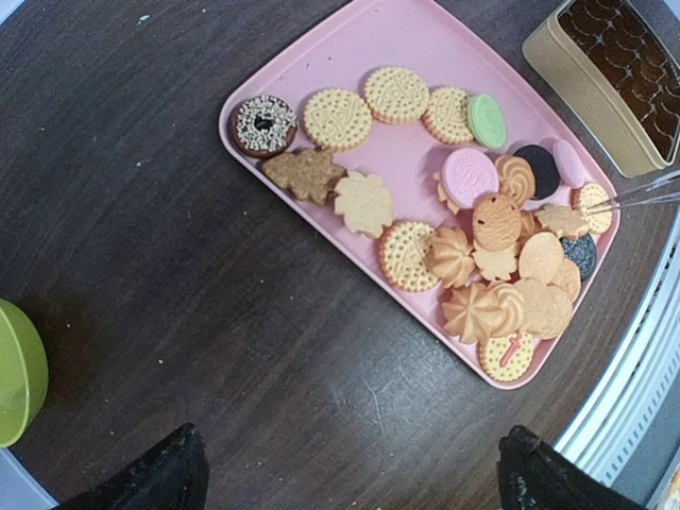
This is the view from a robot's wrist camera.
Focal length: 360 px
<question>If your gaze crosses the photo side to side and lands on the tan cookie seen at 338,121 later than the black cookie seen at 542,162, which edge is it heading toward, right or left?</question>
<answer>Left.</answer>
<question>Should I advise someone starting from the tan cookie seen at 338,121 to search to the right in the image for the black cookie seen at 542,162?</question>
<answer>Yes.</answer>
